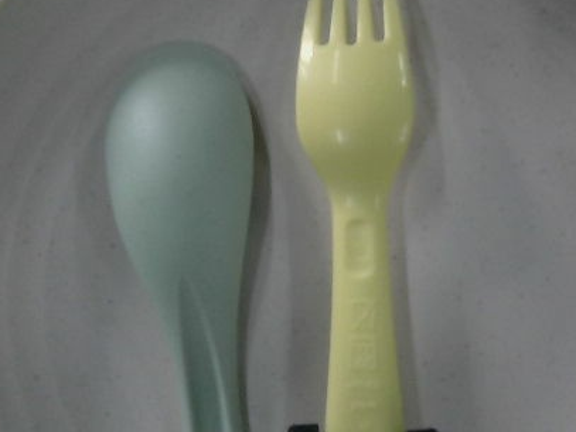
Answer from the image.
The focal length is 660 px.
What's the depth of the pale yellow fork seen at (x=353, y=172) in this frame?
A) 153 millimeters
B) 96 millimeters
=> A
how far between the grey-green spoon seen at (x=183, y=200) and the pale yellow fork seen at (x=353, y=172)
A) 88 millimeters
B) 9 millimeters
C) 19 millimeters
D) 41 millimeters
=> D
From this vantage point, how far off is the grey-green spoon seen at (x=183, y=200)?
A) 101 millimeters
B) 158 millimeters
=> B
what depth is the spot at (x=329, y=94) at
A) 92 millimeters
B) 155 millimeters
C) 55 millimeters
=> B
The spot at (x=544, y=247) is how far from the camera?
A) 40 millimeters
B) 20 millimeters
C) 158 millimeters
D) 80 millimeters
=> C
Please tell me the depth of the spot at (x=271, y=237) as seen from the camera.
A) 348 millimeters
B) 165 millimeters
=> B
